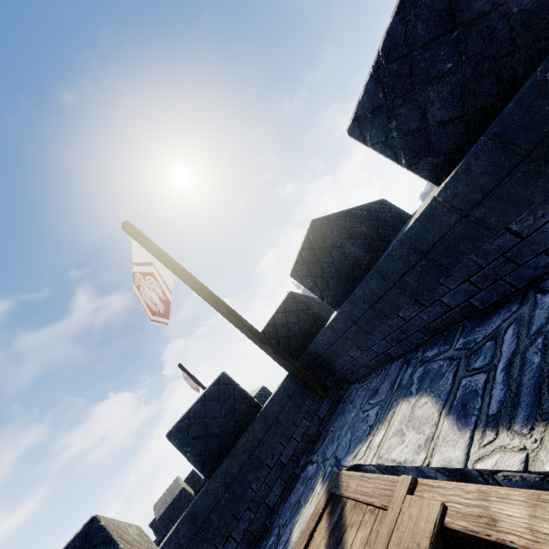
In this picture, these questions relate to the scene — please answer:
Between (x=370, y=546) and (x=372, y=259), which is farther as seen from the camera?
(x=372, y=259)

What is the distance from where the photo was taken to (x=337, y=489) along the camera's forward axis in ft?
8.96

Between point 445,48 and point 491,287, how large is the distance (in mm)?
1842

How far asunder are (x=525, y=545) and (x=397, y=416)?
173 centimetres

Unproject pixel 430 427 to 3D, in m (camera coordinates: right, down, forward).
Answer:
(1.20, 1.18, 2.14)

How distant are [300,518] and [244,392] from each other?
2.17m

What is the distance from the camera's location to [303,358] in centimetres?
531

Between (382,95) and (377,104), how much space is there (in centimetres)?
7

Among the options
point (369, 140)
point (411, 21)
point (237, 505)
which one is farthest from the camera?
point (237, 505)

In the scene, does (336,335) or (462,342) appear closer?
(462,342)

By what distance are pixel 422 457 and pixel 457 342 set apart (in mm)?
1170

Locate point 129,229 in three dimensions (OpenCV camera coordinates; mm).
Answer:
(-3146, -975, 6067)

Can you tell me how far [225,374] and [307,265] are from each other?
2625 mm

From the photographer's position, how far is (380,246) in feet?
11.6

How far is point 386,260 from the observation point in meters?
2.88

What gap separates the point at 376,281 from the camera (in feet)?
10.3

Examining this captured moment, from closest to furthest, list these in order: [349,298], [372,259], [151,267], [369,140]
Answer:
[369,140], [372,259], [349,298], [151,267]

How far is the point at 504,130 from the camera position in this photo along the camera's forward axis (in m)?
1.71

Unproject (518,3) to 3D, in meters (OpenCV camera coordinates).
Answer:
(1.37, -1.53, 1.57)

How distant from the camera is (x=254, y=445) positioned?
4408 mm

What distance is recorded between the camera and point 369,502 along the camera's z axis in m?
2.13

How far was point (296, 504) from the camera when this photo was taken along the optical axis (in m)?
3.55

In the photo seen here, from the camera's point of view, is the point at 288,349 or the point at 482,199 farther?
the point at 288,349
